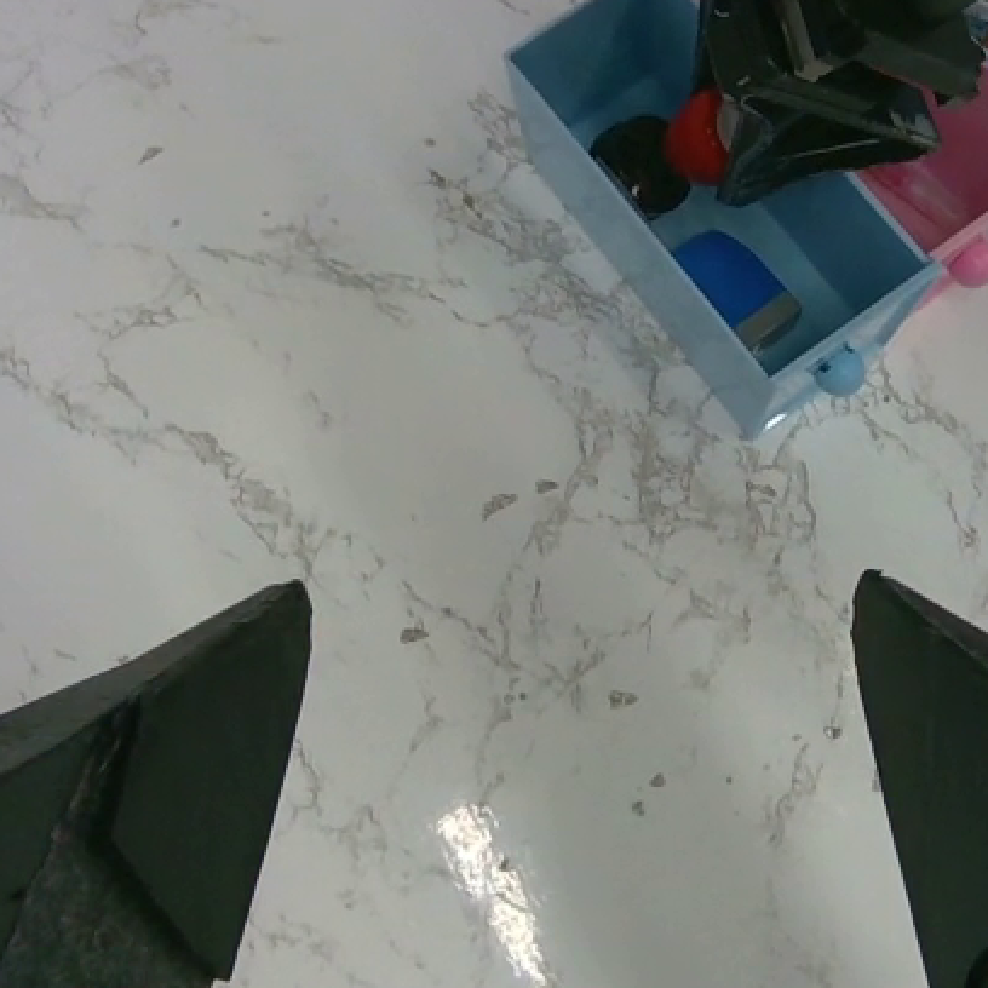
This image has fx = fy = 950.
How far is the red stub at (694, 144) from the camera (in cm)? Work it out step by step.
Physical size ~ 3.0 cm
Endpoints: (690, 97), (698, 181)
Size in the image = sqrt((698 - 690)**2 + (181 - 97)**2) = 84 px
Distance = focal length * physical size / size in the image = 950 * 3.0 / 84 = 33.9 cm
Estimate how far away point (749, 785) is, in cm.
36.2
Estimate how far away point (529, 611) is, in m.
0.377
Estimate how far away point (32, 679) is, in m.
0.369
